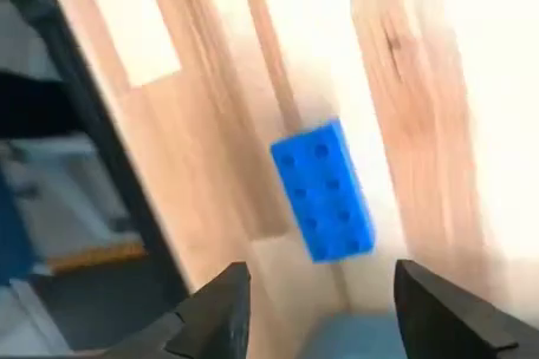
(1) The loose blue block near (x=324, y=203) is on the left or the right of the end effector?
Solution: right
